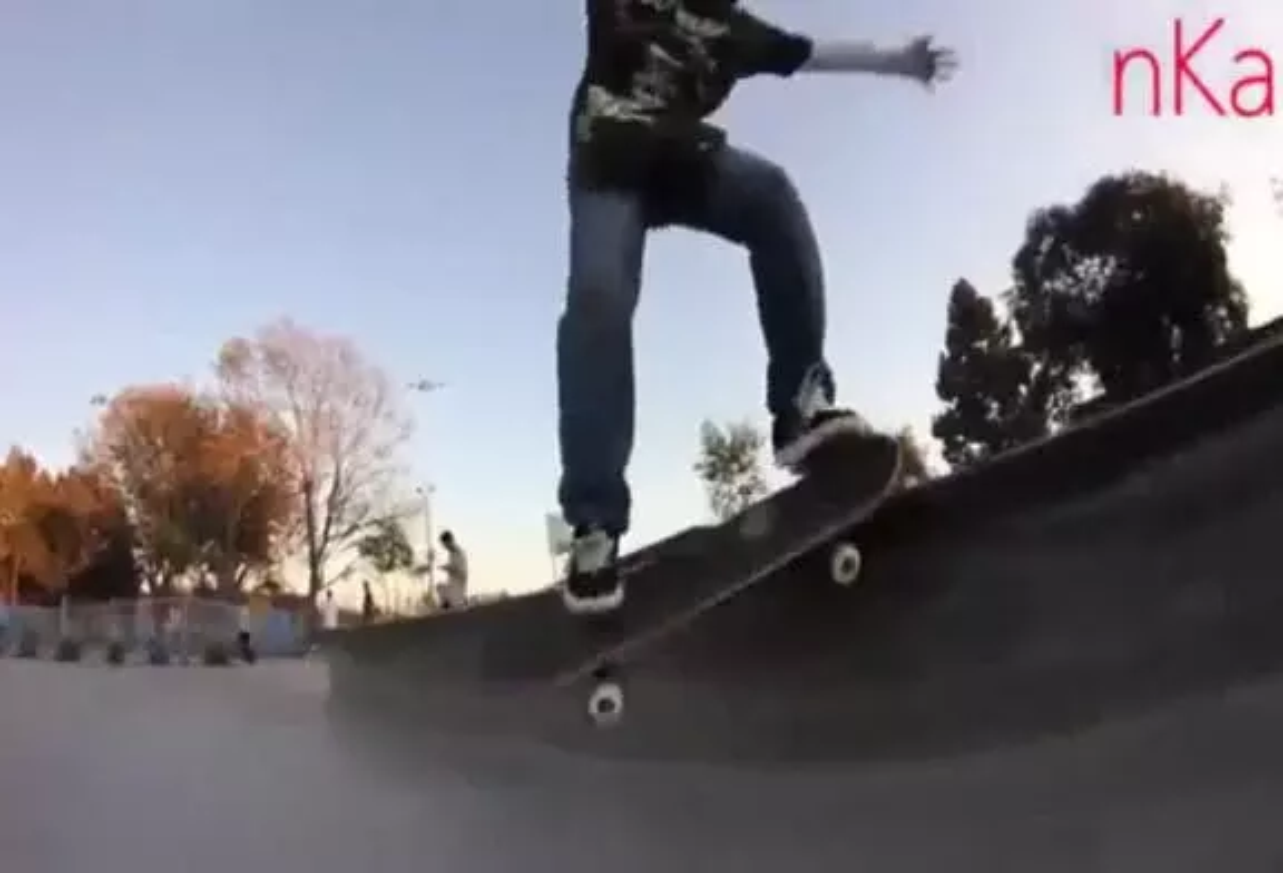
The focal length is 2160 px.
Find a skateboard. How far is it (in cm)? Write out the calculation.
Position in the image: (740, 560)
Opposite edges: (557, 684), (896, 453)
Apparent span = √((896 - 557)² + (684 - 453)²) = 410 px
True span ≈ 77.4 cm
Depth = focal length × true span / apparent span = 2160 × 77.4 / 410 = 407.8 cm
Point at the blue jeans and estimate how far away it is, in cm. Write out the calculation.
Position in the image: (615, 290)
Opposite edges: (562, 508), (780, 170)
Apparent span = √((780 - 562)² + (508 - 170)²) = 402 px
True span ≈ 77.8 cm
Depth = focal length × true span / apparent span = 2160 × 77.8 / 402 = 418.0 cm
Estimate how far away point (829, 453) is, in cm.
406.4
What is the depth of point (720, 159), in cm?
414.9
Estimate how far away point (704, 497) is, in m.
4.118
